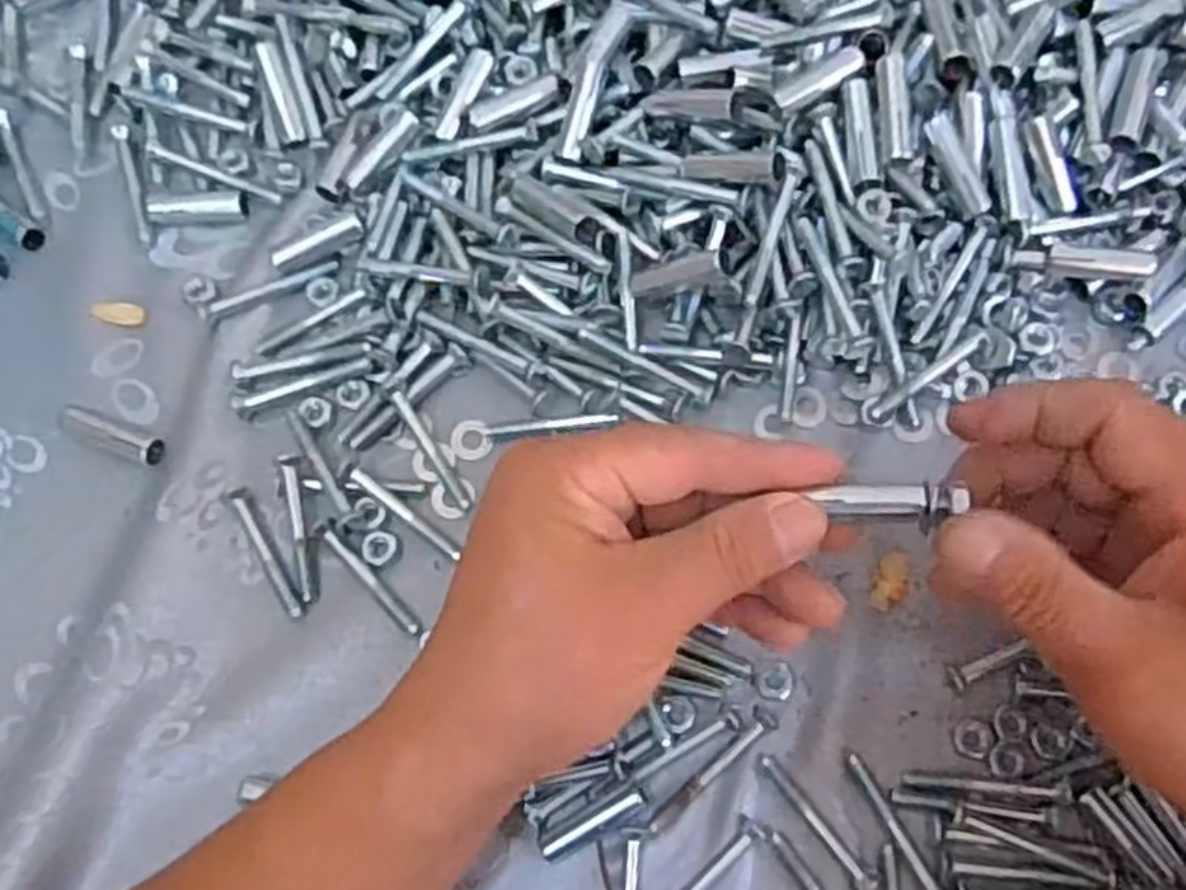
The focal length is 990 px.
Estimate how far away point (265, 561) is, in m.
0.367
